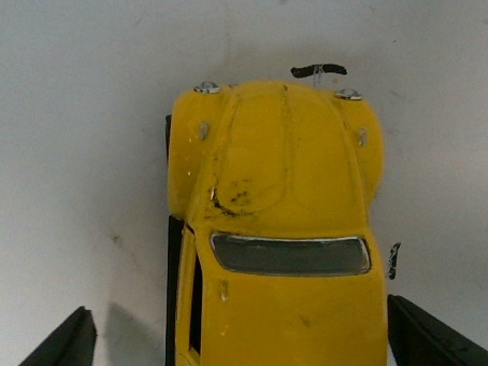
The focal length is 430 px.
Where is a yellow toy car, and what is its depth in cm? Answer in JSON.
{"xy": [276, 331], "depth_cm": 7.8}
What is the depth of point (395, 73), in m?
0.118
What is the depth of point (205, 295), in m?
0.078
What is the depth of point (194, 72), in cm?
11.3
